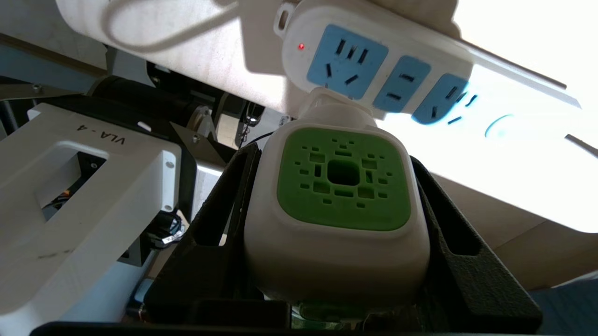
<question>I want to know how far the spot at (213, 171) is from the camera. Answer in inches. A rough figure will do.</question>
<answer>16 inches</answer>
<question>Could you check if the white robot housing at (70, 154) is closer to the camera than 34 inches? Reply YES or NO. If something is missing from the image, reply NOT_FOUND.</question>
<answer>YES</answer>
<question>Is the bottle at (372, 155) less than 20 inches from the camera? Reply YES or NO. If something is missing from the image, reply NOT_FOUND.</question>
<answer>NOT_FOUND</answer>
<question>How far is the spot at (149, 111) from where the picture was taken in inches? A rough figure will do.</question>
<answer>18 inches</answer>
